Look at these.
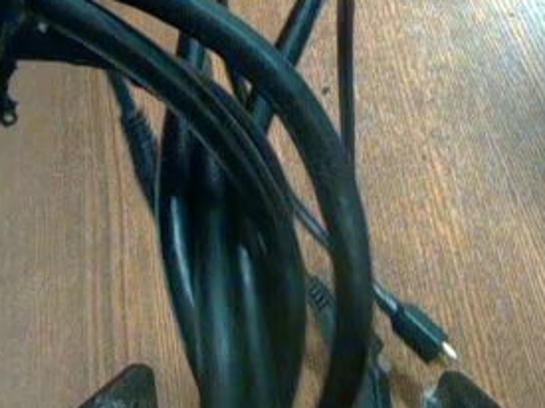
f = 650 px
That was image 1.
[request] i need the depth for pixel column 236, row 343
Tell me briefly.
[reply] Roughly 88 millimeters.
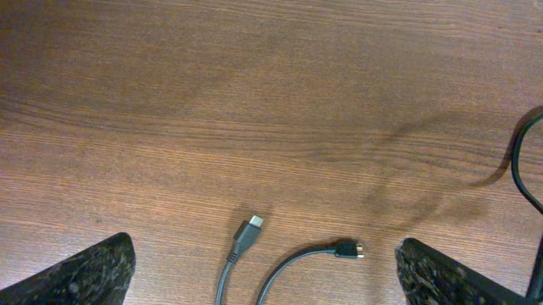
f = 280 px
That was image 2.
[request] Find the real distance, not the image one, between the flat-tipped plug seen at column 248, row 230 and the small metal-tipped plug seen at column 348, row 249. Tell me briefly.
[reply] ~99 millimeters
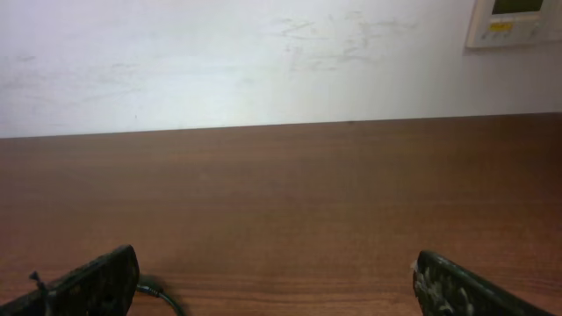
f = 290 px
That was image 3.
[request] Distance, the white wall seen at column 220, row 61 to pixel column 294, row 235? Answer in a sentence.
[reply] It's about 388 millimeters.
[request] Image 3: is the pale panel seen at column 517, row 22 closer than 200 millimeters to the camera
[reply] no
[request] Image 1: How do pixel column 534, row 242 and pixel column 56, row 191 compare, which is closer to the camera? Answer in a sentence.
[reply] The closer one is pixel column 534, row 242.
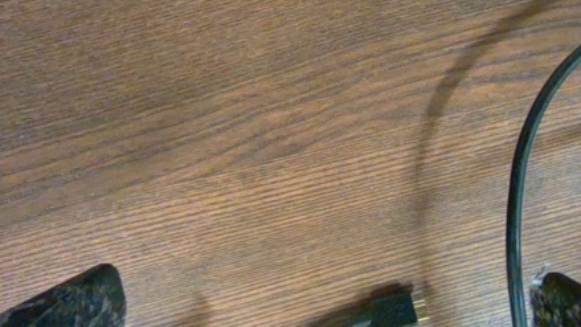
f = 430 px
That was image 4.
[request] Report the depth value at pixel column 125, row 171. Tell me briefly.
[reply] Somewhere near 202 millimeters.
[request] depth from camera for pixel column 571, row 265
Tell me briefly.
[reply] Looks like 199 millimeters.
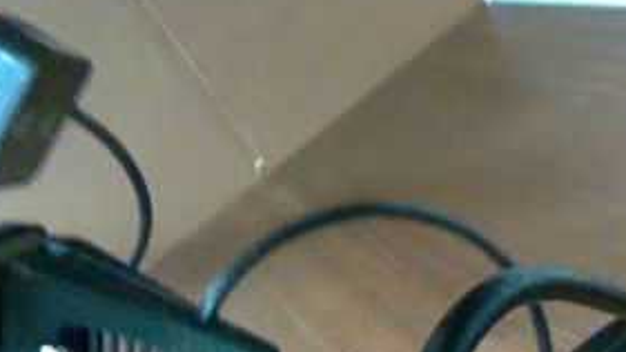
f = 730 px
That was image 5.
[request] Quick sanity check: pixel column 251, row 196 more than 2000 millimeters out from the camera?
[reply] no
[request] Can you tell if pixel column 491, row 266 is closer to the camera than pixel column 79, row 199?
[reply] yes
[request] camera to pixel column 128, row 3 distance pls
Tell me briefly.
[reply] Roughly 913 millimeters.
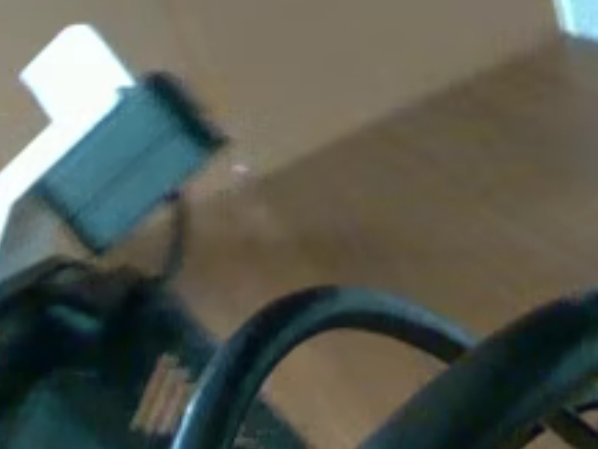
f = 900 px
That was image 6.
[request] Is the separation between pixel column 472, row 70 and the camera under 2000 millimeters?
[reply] yes
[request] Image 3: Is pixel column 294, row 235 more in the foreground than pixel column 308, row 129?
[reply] yes
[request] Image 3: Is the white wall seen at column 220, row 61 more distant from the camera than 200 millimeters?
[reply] yes
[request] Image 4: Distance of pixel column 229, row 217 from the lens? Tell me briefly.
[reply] About 202 millimeters.
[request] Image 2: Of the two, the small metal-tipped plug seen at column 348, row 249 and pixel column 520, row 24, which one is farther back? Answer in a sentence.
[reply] Pixel column 520, row 24 is further.
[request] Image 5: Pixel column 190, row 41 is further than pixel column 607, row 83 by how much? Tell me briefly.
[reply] Roughly 225 millimeters farther from the camera.
